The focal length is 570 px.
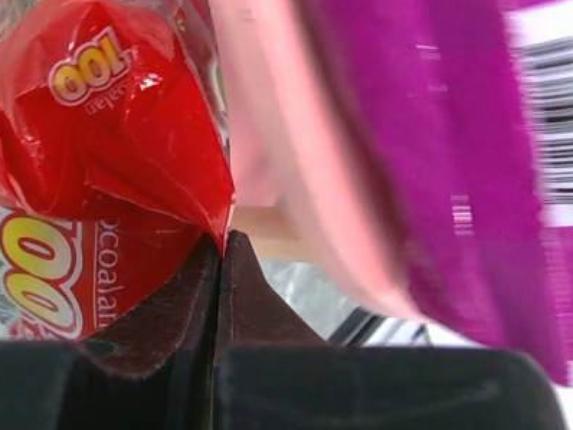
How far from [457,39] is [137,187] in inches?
2.88

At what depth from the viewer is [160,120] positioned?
4.54 inches

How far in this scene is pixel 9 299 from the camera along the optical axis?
157mm

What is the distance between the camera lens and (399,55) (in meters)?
0.125

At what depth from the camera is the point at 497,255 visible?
0.451 feet

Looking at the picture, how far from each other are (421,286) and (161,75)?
0.101 m

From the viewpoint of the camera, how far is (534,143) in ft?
0.393

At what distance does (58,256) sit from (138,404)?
104 mm

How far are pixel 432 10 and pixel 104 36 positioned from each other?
0.067m

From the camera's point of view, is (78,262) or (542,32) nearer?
(542,32)

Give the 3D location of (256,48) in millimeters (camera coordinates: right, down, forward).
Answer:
(-8, -44, 147)

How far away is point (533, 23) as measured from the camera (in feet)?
0.356

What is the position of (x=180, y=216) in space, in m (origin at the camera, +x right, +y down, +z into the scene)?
(-0.023, 0.000, 0.123)

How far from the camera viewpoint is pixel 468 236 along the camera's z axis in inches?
5.48

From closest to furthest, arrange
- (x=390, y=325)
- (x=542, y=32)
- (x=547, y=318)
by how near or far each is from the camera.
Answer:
(x=542, y=32) < (x=547, y=318) < (x=390, y=325)

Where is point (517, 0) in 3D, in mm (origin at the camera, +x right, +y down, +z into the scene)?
(43, -40, 107)

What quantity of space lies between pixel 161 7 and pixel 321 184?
0.215 ft

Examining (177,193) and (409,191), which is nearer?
(177,193)

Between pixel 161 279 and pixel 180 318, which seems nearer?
pixel 180 318

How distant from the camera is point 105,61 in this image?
11.1cm

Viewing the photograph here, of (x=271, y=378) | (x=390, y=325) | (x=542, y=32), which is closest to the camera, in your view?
(x=271, y=378)

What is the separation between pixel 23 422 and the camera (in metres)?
0.031

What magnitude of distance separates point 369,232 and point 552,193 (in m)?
0.060
